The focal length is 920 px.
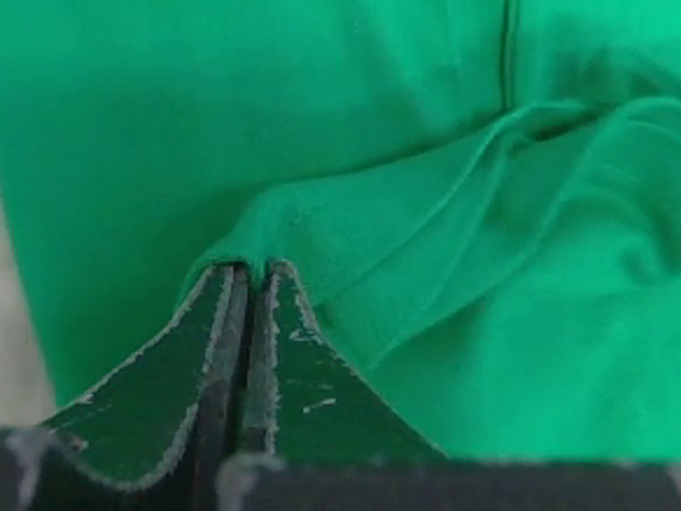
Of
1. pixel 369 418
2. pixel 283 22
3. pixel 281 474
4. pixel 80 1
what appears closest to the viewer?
pixel 281 474

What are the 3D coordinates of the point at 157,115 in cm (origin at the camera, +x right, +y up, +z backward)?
(-3.9, 2.9, -18.9)

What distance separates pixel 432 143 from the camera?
22.1 centimetres

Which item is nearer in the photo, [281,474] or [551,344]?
[281,474]

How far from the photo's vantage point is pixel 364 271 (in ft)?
0.632

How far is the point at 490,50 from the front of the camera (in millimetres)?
231

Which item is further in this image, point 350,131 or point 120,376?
point 350,131

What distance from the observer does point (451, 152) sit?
0.685ft

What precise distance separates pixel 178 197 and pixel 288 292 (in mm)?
74

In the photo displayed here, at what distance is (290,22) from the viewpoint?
0.201m

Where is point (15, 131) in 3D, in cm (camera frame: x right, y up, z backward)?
(-6.4, 2.4, -17.5)

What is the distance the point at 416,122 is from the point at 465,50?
0.97 inches

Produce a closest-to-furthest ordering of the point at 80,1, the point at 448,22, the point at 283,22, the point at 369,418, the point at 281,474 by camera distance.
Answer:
the point at 281,474, the point at 369,418, the point at 80,1, the point at 283,22, the point at 448,22

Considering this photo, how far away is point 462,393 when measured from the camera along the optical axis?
0.220m

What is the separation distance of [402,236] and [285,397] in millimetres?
111

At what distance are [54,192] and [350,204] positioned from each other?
2.39 inches

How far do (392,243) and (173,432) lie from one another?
0.121 meters

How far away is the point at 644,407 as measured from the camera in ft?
0.839

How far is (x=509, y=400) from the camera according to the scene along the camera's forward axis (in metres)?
0.228

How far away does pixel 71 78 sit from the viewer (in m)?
0.179

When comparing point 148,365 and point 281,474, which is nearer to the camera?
point 281,474

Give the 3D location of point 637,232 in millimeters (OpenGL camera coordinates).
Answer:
(73, 6, -229)
